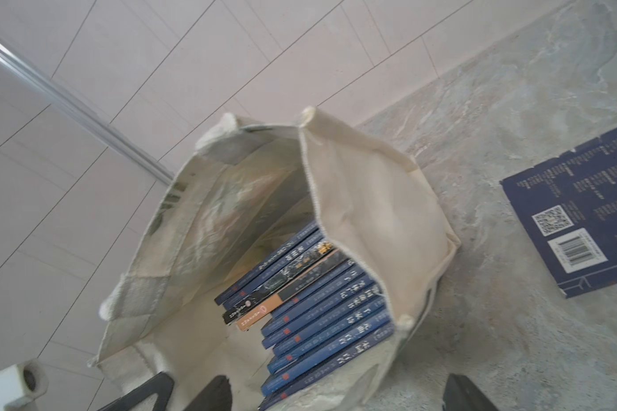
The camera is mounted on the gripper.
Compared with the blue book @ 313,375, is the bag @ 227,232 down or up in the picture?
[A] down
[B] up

B

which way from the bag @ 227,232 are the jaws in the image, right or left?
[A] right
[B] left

A

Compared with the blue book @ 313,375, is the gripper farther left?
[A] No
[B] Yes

A

